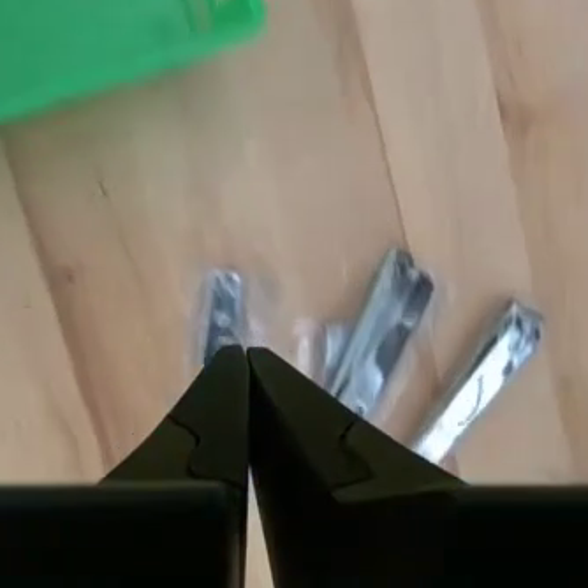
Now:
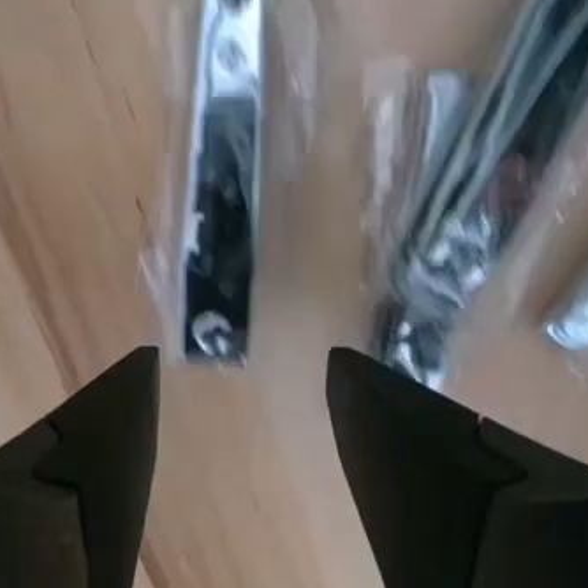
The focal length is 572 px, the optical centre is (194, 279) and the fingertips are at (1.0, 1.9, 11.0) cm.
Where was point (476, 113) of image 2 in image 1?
[351, 346]
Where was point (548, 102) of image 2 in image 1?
[389, 342]
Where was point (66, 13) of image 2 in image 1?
[133, 287]
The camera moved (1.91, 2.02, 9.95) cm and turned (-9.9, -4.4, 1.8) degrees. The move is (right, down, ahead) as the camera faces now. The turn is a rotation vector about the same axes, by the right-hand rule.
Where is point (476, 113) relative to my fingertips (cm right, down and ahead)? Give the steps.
Same point in image 1: (351, 346)
Lens distortion: small
Corrected for the turn = (351, 346) rotated by (9.9, 4.4, -1.8) degrees = (399, 241)
Parallax in y = 241 − 113 = 128 px
Pixels from centre = 241 − 279 = -38 px
Depth = (focal length × move down − pixels from centre × move ahead) ÷ parallax = (572 × 2.02 − (-38) × 9.95) ÷ 128 = (1155.44 − (-378.1)) ÷ 128 = 1533.54 ÷ 128 = 12.0 cm
Right of the camera = (x − centre x) × depth ÷ focal length = (476 − 194) × 12.0 ÷ 572 = 5.9 cm
Down from the camera = (y − centre y) × depth ÷ focal length = (113 − 279) × 12.0 ÷ 572 = -3.5 cm
From the fingertips = (right, down, depth) − fingertips = (5.9, -3.5, 12.0) − (1.0, 1.9, 11.0) = (4.9, -5.4, 1.0) cm
Is that point where the fingertips would close? no
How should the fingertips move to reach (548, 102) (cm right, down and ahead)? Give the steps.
Same point in image 1: (389, 342)
Lens distortion: small
Corrected for the turn = (389, 342) rotated by (9.9, 4.4, -1.8) degrees = (439, 236)
Parallax in y = 236 − 102 = 134 px
Pixels from centre = 236 − 279 = -43 px
Depth = (focal length × move down − pixels from centre × move ahead) ÷ parallax = (572 × 2.02 − (-43) × 9.95) ÷ 134 = (1155.44 − (-427.85)) ÷ 134 = 1583.29 ÷ 134 = 11.8 cm
Right of the camera = (x − centre x) × depth ÷ focal length = (548 − 194) × 11.8 ÷ 572 = 7.3 cm
Down from the camera = (y − centre y) × depth ÷ focal length = (102 − 279) × 11.8 ÷ 572 = -3.7 cm
From the fingertips = (right, down, depth) − fingertips = (7.3, -3.7, 11.8) − (1.0, 1.9, 11.0) = (6.3, -5.6, 0.8) cm
Is that point where the fingertips would close? no
